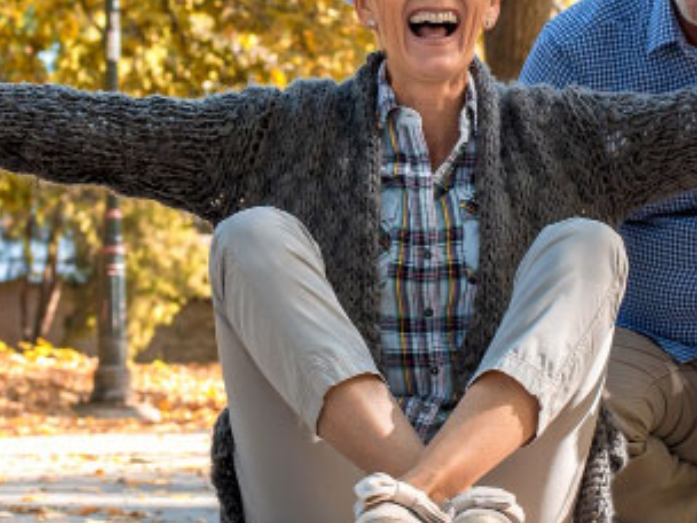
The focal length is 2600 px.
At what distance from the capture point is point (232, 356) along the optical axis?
5062 millimetres

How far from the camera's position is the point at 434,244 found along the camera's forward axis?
5222 mm

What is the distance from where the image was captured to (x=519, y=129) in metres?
5.30

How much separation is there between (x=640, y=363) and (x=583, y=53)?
0.81m

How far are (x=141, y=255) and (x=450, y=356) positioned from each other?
40766mm

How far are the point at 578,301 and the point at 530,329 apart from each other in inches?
4.8

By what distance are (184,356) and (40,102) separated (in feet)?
168

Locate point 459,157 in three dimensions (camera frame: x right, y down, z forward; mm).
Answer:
(226, -212, 5288)

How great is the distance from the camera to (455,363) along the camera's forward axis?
518 centimetres

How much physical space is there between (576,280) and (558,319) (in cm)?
10

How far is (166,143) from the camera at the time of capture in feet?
17.2

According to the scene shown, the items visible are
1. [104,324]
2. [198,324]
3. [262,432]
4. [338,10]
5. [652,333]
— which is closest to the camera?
[262,432]

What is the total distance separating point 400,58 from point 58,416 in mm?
16405

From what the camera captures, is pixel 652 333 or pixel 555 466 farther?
pixel 652 333

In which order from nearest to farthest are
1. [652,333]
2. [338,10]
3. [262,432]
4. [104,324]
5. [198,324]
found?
[262,432] < [652,333] < [104,324] < [338,10] < [198,324]

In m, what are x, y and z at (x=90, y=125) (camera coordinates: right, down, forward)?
(-0.52, -0.27, 5.22)

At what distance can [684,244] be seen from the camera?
6.14 m

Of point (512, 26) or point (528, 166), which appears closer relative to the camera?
point (528, 166)

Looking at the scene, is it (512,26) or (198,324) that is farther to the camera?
(198,324)

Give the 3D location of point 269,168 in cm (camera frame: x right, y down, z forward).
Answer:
(-16, -19, 529)

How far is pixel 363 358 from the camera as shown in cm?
481

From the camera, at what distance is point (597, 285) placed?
16.1 feet

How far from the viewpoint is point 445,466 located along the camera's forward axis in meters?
4.68
